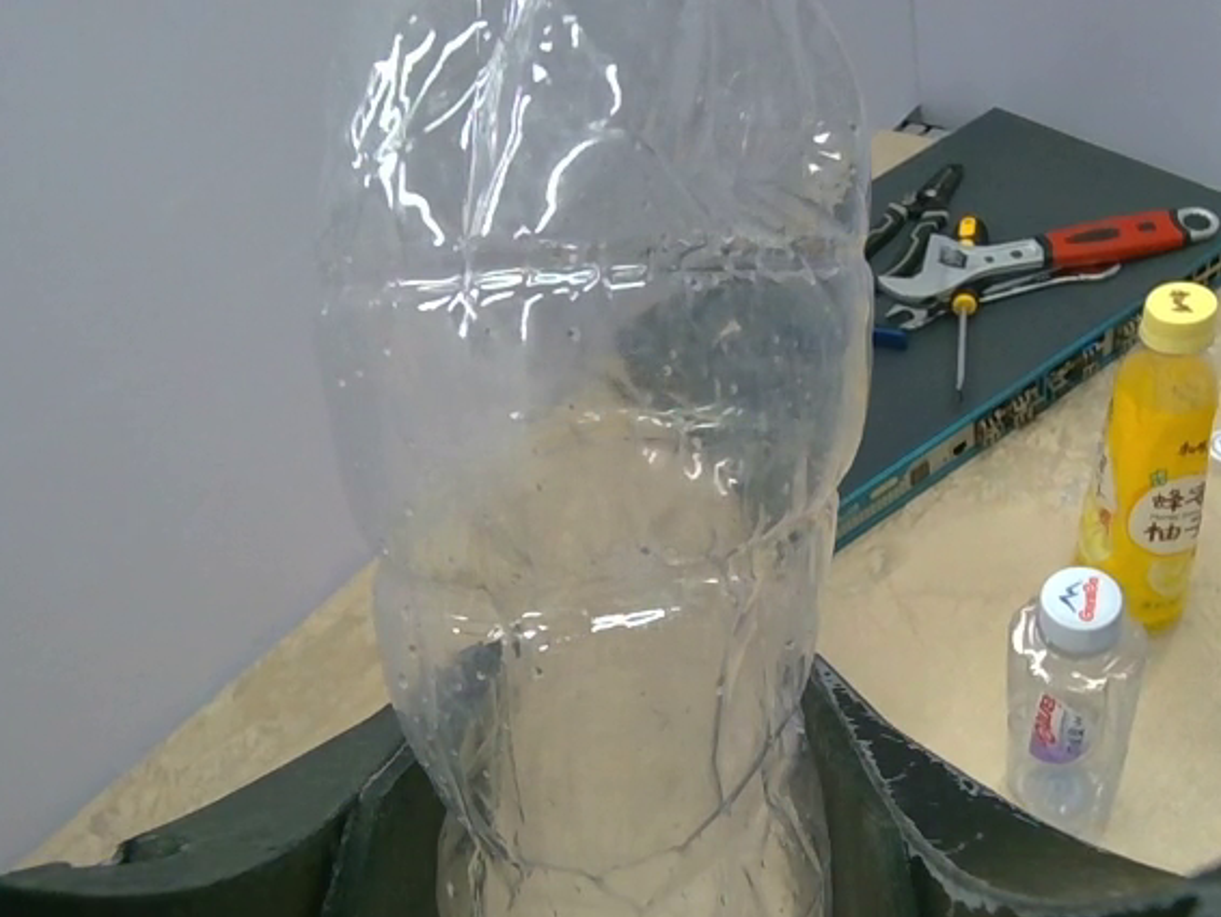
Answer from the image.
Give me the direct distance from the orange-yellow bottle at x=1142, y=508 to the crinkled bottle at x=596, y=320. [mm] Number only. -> 450
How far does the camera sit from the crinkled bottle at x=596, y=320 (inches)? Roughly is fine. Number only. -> 3
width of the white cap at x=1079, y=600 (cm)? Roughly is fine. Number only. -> 3
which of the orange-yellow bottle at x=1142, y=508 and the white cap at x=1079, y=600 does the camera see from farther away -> orange-yellow bottle
